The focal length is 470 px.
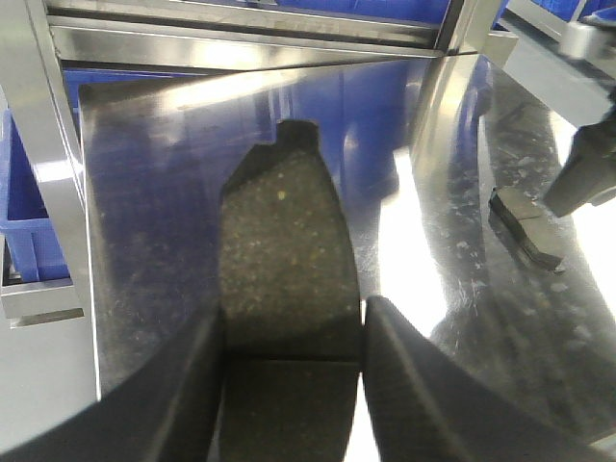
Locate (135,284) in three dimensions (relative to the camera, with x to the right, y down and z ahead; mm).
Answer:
(-131, 61, 389)

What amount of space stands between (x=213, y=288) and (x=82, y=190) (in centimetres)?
37.8

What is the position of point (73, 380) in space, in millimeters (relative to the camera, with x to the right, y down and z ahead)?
(-475, 366, 1024)

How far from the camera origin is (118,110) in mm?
557

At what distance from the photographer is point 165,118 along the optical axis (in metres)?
0.557

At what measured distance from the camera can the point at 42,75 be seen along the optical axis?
55.9 cm

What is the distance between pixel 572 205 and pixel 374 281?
0.589 ft

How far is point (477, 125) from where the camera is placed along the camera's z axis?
2.039 feet

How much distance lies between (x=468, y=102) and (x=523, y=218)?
0.794 feet

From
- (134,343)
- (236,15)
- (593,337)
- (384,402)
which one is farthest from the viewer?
(236,15)

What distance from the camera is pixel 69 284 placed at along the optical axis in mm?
941

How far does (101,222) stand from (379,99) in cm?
39.2

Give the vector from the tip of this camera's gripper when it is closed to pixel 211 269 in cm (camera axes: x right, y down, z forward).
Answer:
(-7.3, 2.1, 28.6)

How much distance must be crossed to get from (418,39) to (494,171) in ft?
1.107

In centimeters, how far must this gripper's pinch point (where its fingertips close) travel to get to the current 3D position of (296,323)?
0.8

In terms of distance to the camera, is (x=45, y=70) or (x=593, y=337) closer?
(x=593, y=337)

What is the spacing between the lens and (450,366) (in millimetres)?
87

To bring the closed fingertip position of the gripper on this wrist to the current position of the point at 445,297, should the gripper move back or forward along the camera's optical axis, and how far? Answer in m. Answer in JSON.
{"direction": "forward", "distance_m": 0.291}

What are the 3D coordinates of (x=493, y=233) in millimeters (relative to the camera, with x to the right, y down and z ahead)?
(197, 24, 477)

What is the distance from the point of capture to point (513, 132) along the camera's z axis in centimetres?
61.8

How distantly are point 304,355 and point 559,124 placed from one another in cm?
65.4

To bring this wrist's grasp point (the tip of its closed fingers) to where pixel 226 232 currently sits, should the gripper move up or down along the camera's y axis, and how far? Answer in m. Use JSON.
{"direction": "up", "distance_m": 0.025}

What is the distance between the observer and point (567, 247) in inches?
18.68

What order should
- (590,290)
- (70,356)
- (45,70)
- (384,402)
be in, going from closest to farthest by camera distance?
(384,402), (590,290), (45,70), (70,356)

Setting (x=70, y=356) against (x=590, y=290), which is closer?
(x=590, y=290)

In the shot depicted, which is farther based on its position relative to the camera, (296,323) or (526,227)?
(526,227)

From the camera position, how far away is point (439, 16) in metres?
0.811
